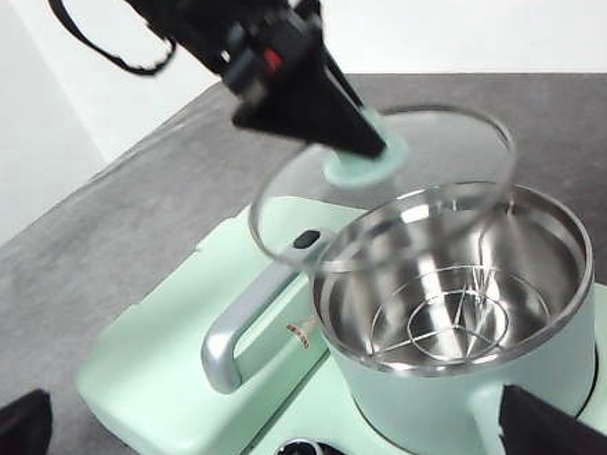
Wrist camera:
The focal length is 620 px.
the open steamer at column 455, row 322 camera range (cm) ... 37.0
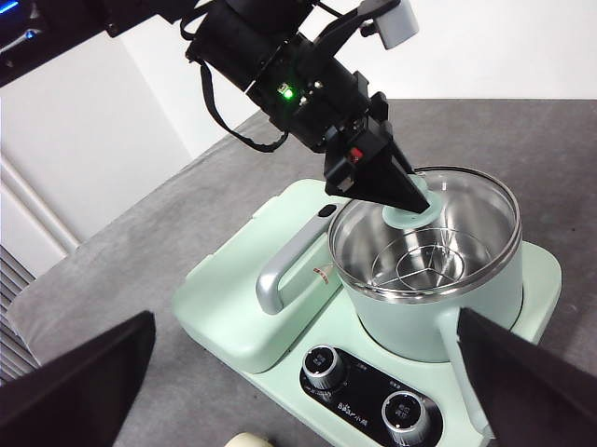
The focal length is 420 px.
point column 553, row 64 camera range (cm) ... 66.6
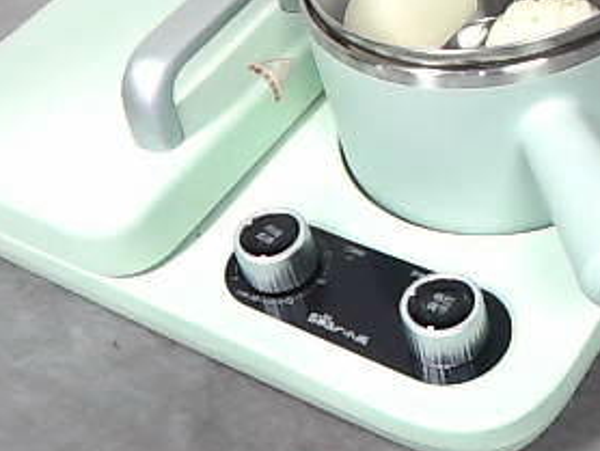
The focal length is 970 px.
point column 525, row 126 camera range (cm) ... 36.4
